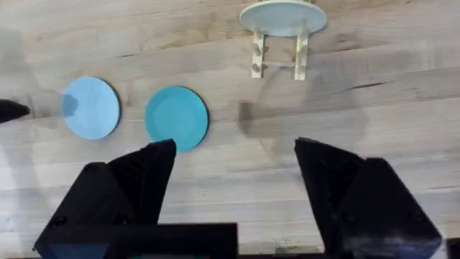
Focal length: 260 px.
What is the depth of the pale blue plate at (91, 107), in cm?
48.2
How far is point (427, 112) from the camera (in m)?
0.396
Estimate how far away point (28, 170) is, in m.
0.533
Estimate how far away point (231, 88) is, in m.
0.442
